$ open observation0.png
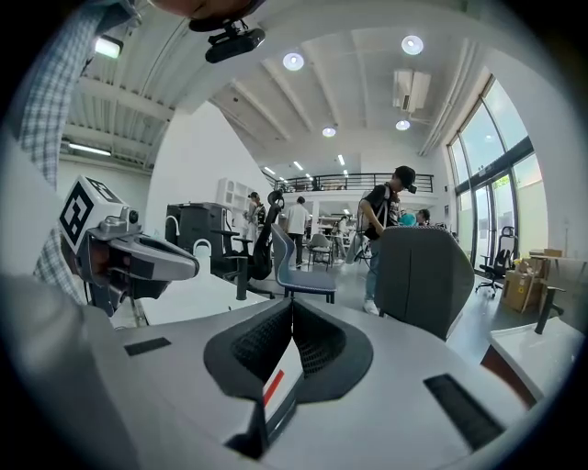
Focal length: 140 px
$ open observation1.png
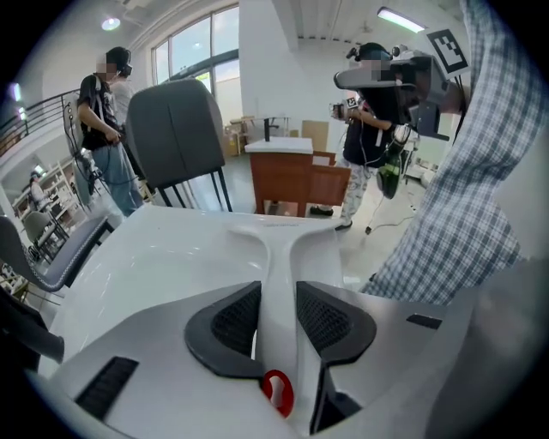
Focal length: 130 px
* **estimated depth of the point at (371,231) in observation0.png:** 1.23 meters
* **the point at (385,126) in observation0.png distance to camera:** 4.25 meters
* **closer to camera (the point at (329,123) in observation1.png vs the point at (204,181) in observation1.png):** the point at (204,181) in observation1.png
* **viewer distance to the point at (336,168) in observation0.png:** 5.94 meters
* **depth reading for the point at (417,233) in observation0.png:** 0.40 meters
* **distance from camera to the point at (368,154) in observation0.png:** 4.95 meters
